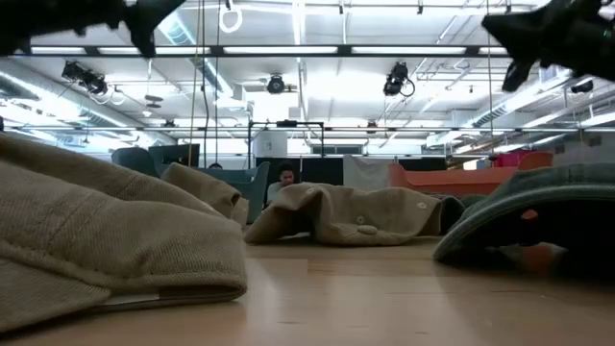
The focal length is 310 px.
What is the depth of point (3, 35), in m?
0.36
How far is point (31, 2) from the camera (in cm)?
35.9
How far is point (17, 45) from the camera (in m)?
0.38
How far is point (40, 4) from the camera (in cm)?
36.1
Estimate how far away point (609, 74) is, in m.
0.40
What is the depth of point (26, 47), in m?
0.39
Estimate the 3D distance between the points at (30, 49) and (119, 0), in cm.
12.6
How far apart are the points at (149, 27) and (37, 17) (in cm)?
11.8
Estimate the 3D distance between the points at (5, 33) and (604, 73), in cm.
73.4
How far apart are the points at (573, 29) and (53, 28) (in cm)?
64.5
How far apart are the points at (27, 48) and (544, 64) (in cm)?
67.0
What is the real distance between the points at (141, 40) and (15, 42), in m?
0.14
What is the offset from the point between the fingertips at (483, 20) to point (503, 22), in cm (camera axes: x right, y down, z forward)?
1.5, 1.2, -1.9
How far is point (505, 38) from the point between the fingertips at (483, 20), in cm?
4.0
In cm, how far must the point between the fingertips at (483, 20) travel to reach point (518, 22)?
4.3
